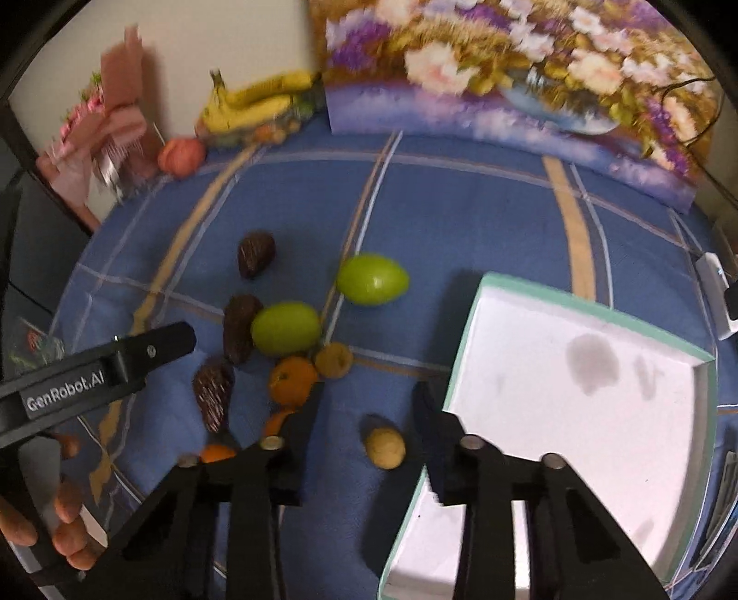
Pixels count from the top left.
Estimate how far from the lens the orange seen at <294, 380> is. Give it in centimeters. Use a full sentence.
Relative to the camera, the orange seen at <294, 380> sits at a depth of 17.3 cm.
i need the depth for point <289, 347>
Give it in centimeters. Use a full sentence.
The estimated depth of point <289, 347> from the camera is 18.6 cm.
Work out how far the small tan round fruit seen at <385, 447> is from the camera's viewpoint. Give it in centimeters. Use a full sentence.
The camera's distance to the small tan round fruit seen at <385, 447> comes out to 15.5 cm.
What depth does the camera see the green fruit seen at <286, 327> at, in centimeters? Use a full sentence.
The distance between the lens and the green fruit seen at <286, 327> is 18.4 cm.
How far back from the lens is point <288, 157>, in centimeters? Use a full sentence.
From the viewpoint of this photo, point <288, 157> is 32.6 cm away.
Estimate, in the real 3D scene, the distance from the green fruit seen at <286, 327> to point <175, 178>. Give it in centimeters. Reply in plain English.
Straight-line distance, the green fruit seen at <286, 327> to point <175, 178>: 41.0 cm.
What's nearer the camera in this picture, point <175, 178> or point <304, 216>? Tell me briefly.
Depth-wise, of point <175, 178> and point <304, 216>, the nearer is point <304, 216>.
